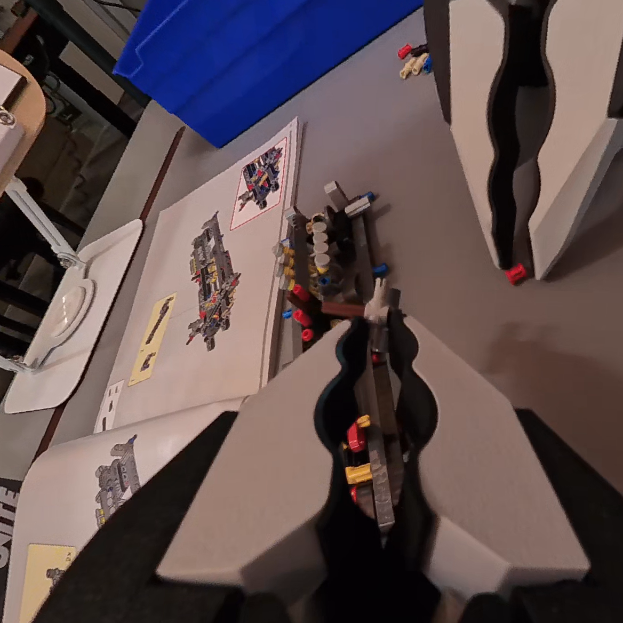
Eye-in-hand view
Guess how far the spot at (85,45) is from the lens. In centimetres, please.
It's 74.5 centimetres away.

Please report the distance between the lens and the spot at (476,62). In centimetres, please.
The camera is 16.8 centimetres from the spot at (476,62).

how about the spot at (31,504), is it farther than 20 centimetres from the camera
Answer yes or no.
Yes.

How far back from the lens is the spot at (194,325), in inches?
That's 13.7 inches.

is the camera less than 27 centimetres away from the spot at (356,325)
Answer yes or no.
Yes.

